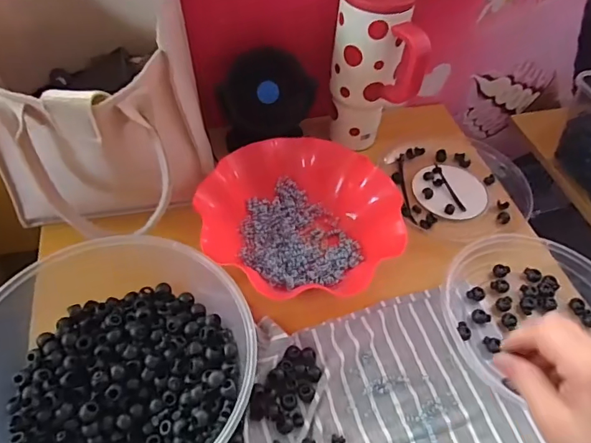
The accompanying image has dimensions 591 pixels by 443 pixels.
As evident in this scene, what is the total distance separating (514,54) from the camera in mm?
737

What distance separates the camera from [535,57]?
749 millimetres

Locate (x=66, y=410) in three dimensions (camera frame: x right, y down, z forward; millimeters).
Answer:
(-194, 160, 394)

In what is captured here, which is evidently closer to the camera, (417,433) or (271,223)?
(417,433)

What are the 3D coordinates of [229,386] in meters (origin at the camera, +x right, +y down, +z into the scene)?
(-0.055, 0.138, 0.389)

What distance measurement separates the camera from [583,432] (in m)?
0.301

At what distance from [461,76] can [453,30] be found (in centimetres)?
9.3

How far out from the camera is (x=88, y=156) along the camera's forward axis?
43.9 centimetres

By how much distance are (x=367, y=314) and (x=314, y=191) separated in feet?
0.586

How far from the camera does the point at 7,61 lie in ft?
1.683

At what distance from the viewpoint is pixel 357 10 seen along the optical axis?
535 mm

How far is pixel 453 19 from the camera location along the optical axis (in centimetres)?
66.0

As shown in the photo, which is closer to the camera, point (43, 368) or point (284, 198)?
point (43, 368)

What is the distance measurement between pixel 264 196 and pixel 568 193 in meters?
0.479

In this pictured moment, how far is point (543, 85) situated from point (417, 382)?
601mm

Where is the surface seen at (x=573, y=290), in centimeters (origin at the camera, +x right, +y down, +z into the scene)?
(31.9, 8.0, 53.9)

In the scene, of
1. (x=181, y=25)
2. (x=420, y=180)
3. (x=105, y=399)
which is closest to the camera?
(x=105, y=399)

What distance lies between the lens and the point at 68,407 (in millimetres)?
395

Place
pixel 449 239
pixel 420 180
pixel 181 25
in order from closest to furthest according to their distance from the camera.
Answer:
1. pixel 181 25
2. pixel 449 239
3. pixel 420 180

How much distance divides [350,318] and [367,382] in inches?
2.78

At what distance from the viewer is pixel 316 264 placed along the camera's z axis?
526mm

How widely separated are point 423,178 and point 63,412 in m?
0.498

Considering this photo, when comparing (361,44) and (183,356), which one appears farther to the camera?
(361,44)
